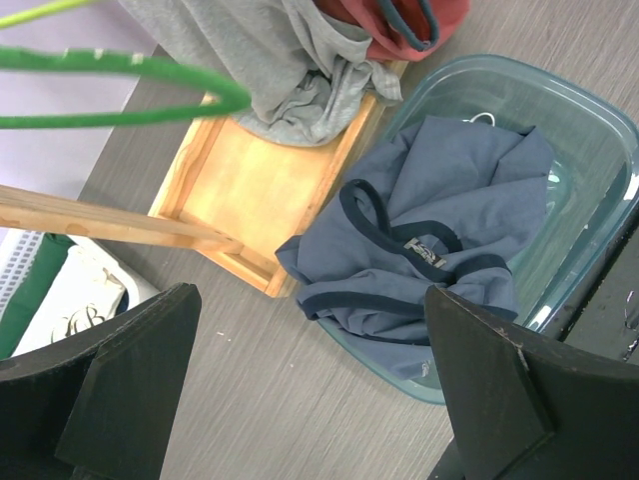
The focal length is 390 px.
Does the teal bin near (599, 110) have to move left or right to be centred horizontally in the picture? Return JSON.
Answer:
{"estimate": "left"}
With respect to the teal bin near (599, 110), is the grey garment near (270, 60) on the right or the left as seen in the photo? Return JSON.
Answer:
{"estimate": "left"}
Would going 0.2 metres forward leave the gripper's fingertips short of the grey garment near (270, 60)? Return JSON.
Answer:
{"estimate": true}
